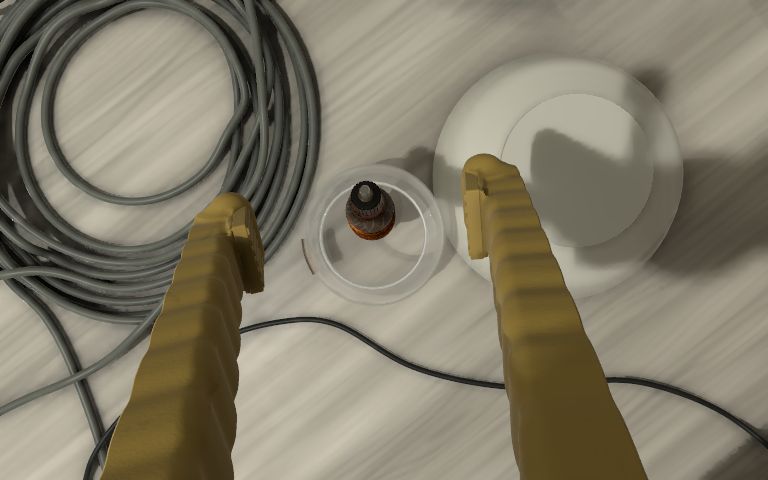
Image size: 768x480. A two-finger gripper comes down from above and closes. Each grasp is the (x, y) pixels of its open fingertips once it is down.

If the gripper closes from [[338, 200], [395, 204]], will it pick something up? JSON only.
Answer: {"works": true}

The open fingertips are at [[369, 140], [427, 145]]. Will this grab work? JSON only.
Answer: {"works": false, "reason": "misses"}

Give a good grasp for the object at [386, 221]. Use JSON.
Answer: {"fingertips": [[328, 211], [406, 206]]}

